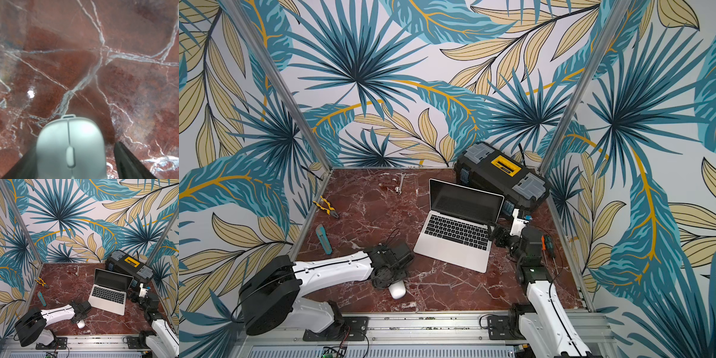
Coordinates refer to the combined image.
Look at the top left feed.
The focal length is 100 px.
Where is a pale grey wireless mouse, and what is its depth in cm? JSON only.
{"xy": [71, 134], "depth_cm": 7.6}
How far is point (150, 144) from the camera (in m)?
0.104
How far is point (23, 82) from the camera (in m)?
0.080
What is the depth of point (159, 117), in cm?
9.6
